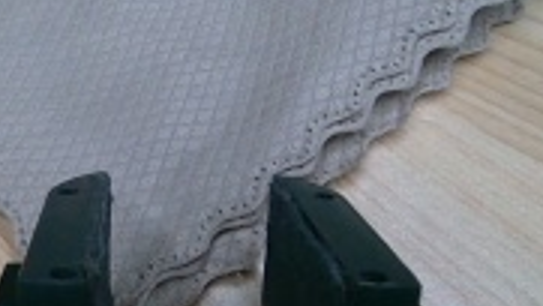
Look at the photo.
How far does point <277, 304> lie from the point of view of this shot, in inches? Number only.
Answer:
3.5
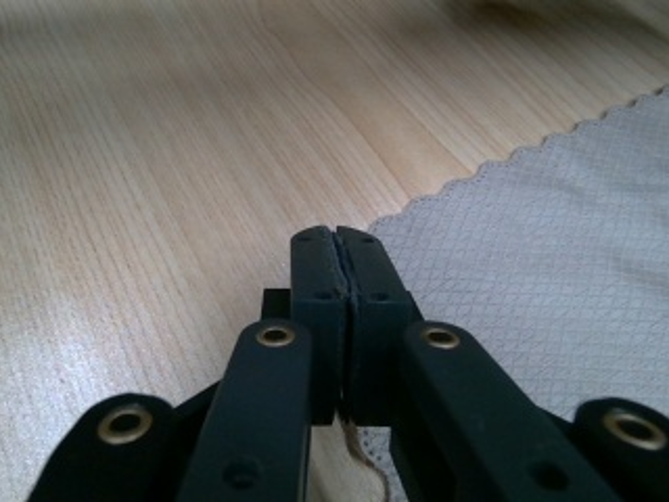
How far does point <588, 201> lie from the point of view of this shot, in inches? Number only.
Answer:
5.5
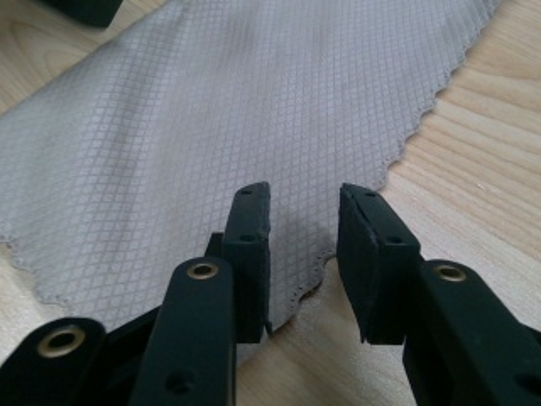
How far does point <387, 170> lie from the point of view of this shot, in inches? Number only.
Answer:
5.0
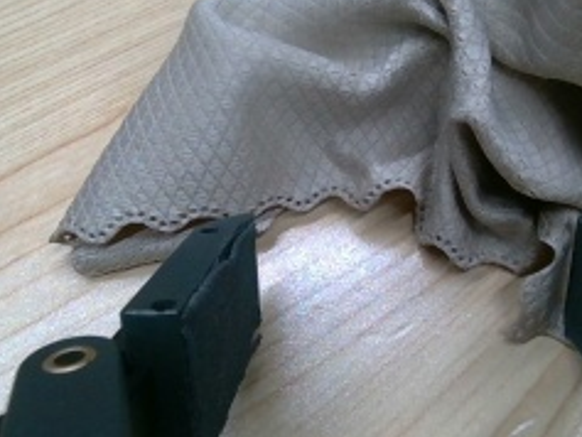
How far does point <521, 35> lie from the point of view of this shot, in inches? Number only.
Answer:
3.4
